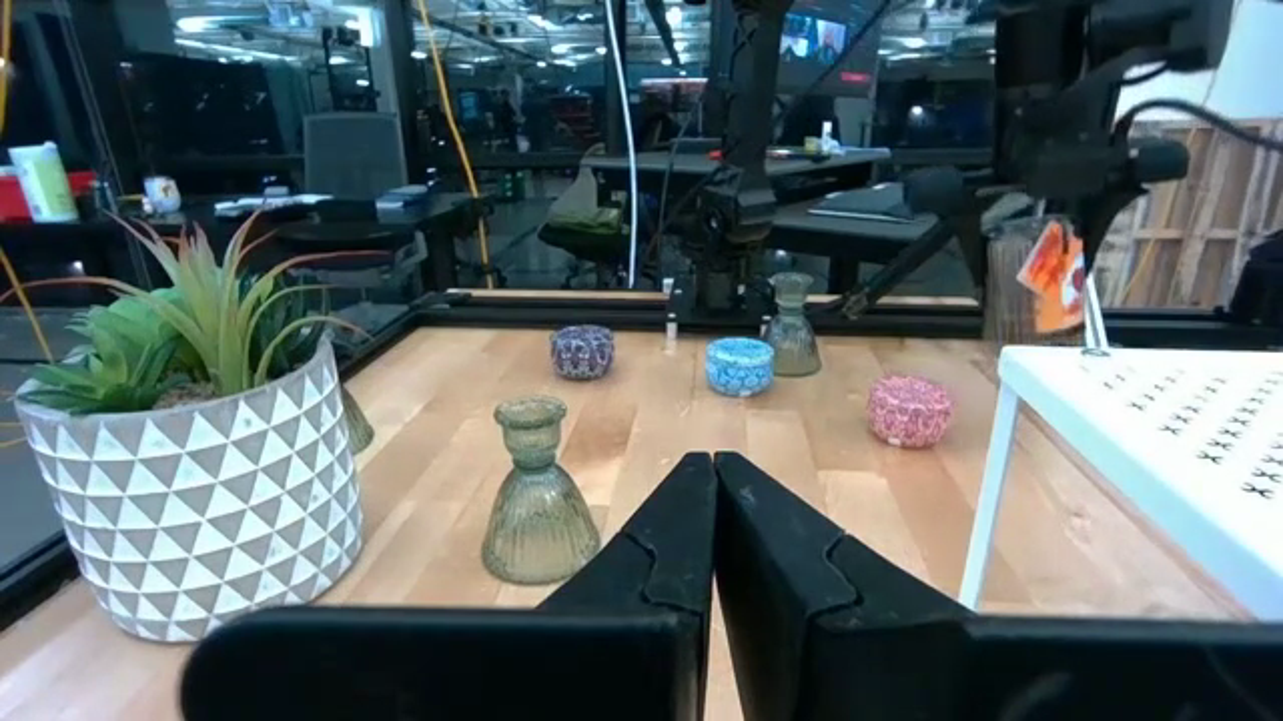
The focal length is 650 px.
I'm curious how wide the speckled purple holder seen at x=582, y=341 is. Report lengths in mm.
about 58 millimetres
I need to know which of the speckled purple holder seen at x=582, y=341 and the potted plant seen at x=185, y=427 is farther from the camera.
the speckled purple holder
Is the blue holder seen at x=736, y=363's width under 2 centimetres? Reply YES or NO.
NO
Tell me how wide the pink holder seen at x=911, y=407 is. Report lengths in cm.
about 6.0 centimetres
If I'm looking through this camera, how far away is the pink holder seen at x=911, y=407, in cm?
about 49.4 centimetres
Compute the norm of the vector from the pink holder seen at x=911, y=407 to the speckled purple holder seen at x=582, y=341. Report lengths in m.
about 0.302 metres
